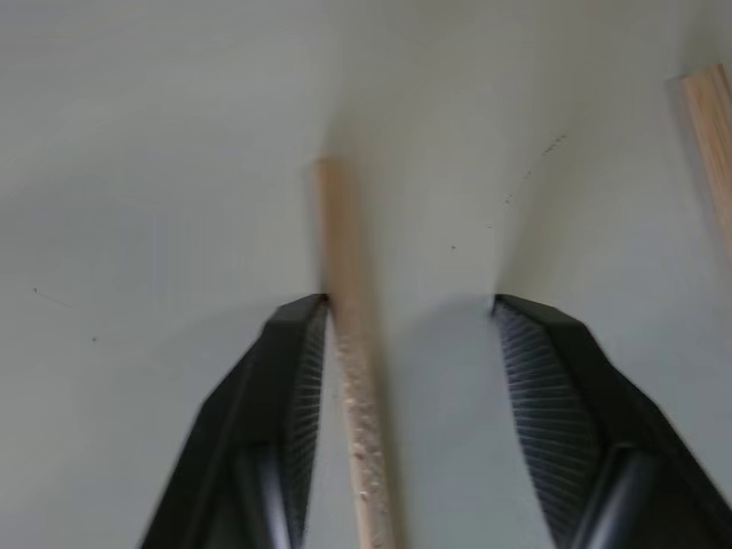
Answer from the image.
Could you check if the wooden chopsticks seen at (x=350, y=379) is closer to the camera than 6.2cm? no
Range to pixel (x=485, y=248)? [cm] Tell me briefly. From the lens, pixel (x=485, y=248) is about 10.3cm away.
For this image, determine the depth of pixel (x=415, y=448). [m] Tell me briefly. Pixel (x=415, y=448) sits 0.100m from the camera.
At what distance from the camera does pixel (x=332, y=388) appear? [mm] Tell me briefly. From the viewpoint of this photo, pixel (x=332, y=388) is 102mm away.
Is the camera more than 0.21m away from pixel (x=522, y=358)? no
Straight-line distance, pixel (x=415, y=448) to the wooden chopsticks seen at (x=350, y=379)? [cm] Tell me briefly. Between pixel (x=415, y=448) and the wooden chopsticks seen at (x=350, y=379), the distance is 2.1cm.
